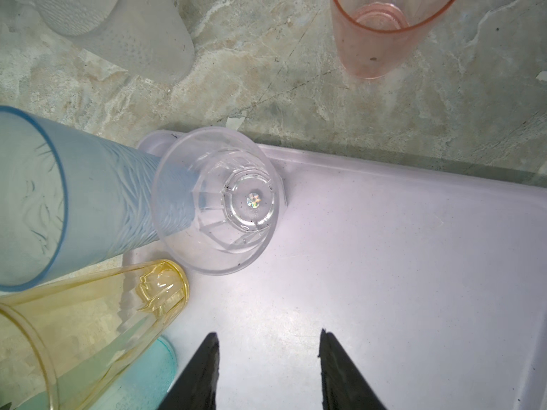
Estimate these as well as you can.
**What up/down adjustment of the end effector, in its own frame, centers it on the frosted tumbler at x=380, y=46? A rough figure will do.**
It's 10 cm up in the gripper's frame.

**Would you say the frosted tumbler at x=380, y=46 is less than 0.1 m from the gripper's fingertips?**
No.

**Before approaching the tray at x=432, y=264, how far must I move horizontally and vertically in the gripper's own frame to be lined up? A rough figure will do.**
Go 14 cm to the right and 4 cm down.

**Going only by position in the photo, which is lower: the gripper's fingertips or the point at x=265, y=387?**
The point at x=265, y=387 is lower in the photo.

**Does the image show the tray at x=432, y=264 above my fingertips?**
Yes.

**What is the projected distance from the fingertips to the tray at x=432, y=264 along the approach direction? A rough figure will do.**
9 cm ahead.

